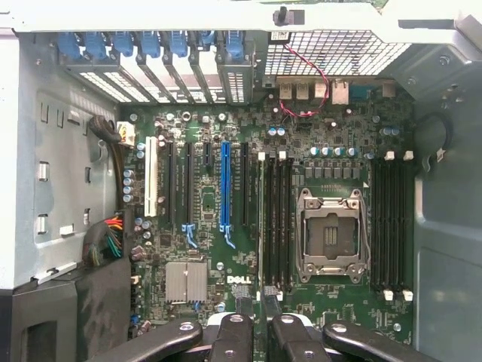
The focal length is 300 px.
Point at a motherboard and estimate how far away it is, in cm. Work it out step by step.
Location: (251, 199)
Endpoints: (136, 215), (412, 215)
Size in pixels = 412 − 136 = 276 px
Actual size ≈ 30.8 cm
Distance = focal length × actual size / size in pixels = 300 × 30.8 / 276 = 33.5 cm
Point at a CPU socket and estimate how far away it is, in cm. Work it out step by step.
Location: (330, 248)
Endpoints: (330, 274), (331, 197)
Size in pixels = √((331 − 330)² + (274 − 197)²) = 77 px
Actual size ≈ 8.4 cm
Distance = focal length × actual size / size in pixels = 300 × 8.4 / 77 = 32.7 cm
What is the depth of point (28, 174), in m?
0.20
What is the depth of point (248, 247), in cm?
33.2
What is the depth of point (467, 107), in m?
0.25
